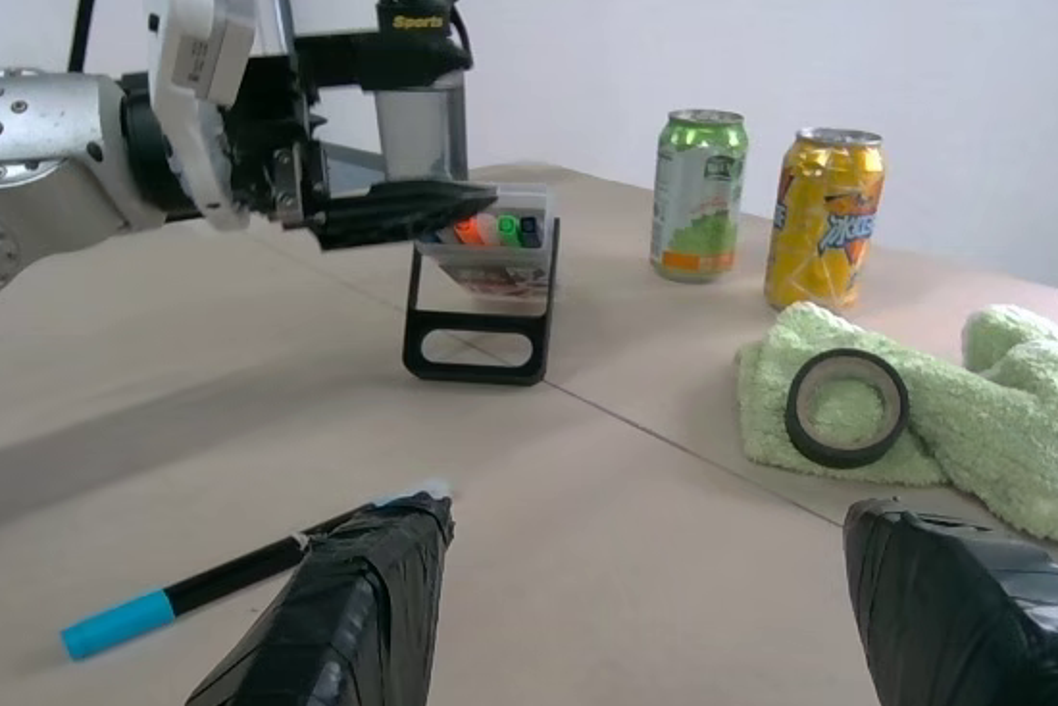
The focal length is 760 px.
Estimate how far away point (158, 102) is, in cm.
25.6
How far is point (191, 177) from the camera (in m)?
0.279
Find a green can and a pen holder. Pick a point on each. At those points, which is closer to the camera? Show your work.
Green can: pixel (703, 145), depth ≈ 49.2 cm
Pen holder: pixel (510, 279), depth ≈ 41.2 cm
Compare the depths: 41.2 < 49.2
Closer to the camera: pen holder
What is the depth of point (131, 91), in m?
0.288
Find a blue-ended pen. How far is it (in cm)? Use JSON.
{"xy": [139, 616], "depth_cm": 24.5}
